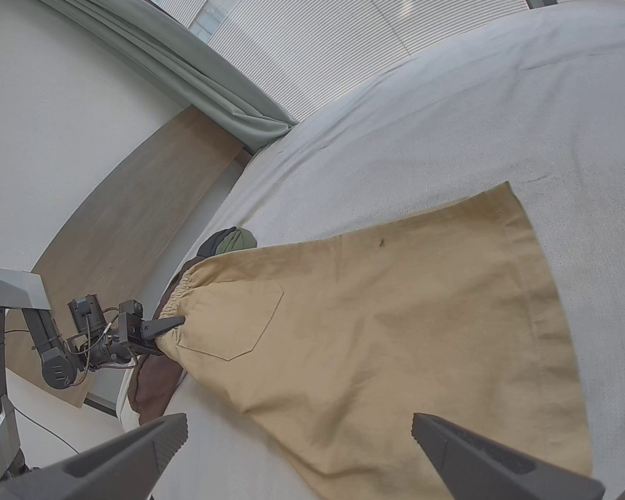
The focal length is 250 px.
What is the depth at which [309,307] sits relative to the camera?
259mm

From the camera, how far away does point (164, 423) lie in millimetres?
65

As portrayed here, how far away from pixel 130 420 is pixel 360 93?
126.9cm

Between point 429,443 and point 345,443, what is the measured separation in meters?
0.104

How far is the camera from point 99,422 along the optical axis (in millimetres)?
537

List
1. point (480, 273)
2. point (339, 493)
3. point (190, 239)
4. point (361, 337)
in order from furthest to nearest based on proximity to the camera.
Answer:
point (190, 239)
point (361, 337)
point (480, 273)
point (339, 493)

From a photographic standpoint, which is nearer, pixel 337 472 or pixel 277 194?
pixel 337 472

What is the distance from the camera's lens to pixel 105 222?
0.790m

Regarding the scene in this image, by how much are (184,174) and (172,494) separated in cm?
121.4

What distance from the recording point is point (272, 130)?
1242 mm

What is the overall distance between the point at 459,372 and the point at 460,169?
227 millimetres

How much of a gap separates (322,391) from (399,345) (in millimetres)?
73

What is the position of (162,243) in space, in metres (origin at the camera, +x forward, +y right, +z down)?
(0.933, -0.626, -0.046)

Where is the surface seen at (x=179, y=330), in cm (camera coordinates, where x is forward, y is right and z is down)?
(28.9, -17.8, 10.3)

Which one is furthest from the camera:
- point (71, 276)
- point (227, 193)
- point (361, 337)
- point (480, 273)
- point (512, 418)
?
point (227, 193)

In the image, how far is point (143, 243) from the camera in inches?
34.55

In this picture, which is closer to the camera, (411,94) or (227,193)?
(411,94)

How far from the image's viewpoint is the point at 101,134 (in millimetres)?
874

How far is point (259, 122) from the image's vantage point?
120.8 centimetres

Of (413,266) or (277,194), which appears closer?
(413,266)

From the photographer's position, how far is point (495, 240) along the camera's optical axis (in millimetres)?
176

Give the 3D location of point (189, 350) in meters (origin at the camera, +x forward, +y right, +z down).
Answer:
(0.269, -0.154, 0.122)

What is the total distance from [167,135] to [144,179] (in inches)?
11.63
